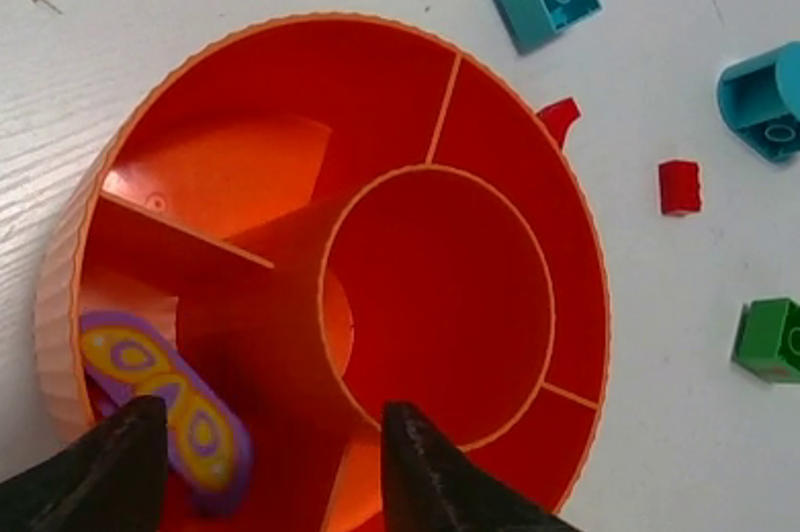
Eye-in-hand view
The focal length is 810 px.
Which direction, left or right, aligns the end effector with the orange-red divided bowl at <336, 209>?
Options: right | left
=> right
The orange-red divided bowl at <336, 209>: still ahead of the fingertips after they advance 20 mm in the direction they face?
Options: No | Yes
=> Yes
